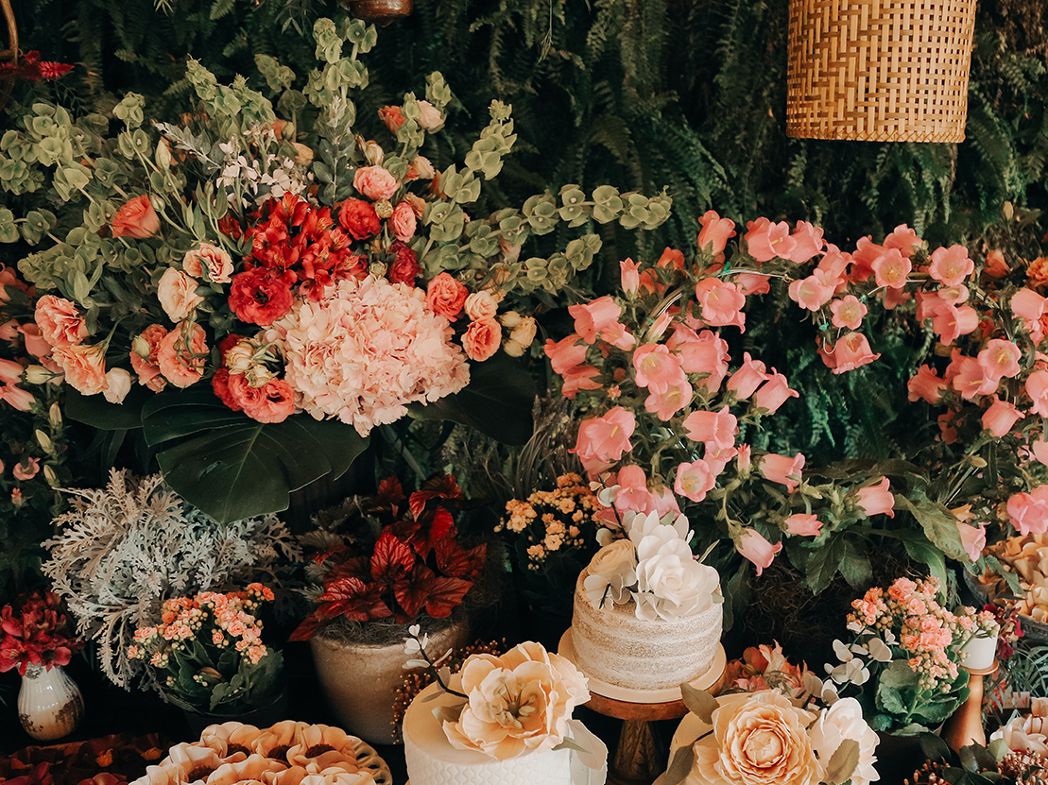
Operator: Which one is farther, camera-wise: the point at <670, 434> or the wooden cake stand @ <639, 748>?
Robot: Farther: the wooden cake stand @ <639, 748>
Operator: Which one is farther, camera-wise: the point at <1007, 179> or the point at <214, 465>?
Robot: Farther: the point at <1007, 179>
Operator: How far is the terracotta pot @ <375, 672> located from the wooden cake stand @ <639, 748>, in metres? No need to be exact.
Robot: Just about 0.30 metres.
